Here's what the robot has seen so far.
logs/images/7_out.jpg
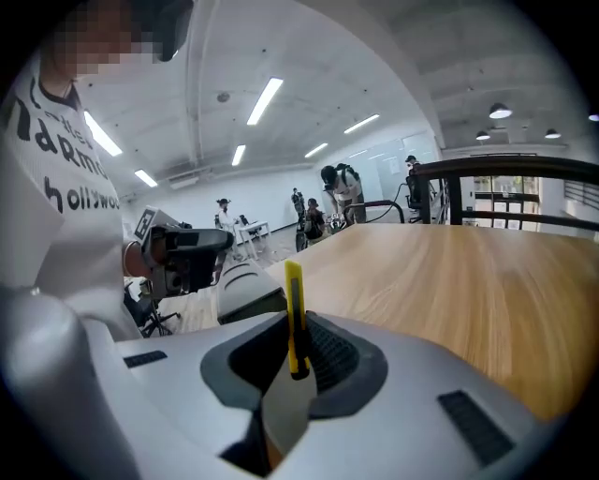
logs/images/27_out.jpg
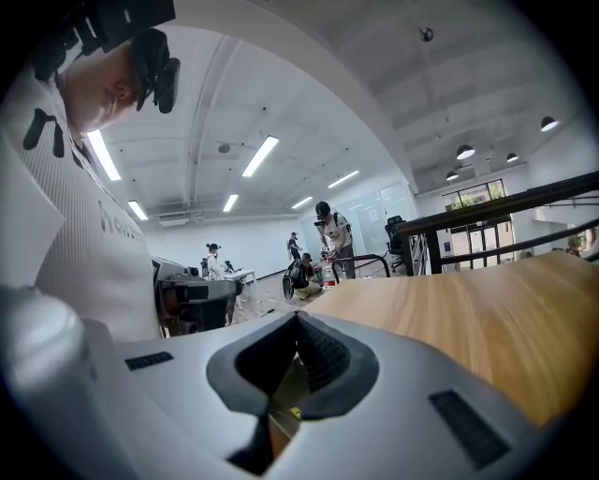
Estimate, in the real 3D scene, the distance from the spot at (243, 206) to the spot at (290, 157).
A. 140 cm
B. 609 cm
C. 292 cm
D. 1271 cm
C. 292 cm
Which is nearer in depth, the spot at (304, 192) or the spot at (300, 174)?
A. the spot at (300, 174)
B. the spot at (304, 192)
A. the spot at (300, 174)
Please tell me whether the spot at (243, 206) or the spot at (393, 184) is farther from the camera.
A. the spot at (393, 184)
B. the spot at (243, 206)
B. the spot at (243, 206)
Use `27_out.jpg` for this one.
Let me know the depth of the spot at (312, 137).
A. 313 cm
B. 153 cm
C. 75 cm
A. 313 cm
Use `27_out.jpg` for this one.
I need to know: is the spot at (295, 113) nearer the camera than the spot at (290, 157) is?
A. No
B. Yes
B. Yes
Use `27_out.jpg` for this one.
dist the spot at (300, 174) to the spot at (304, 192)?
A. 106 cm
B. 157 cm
B. 157 cm
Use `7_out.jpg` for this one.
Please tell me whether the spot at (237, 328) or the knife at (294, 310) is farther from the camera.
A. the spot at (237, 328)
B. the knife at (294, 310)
B. the knife at (294, 310)
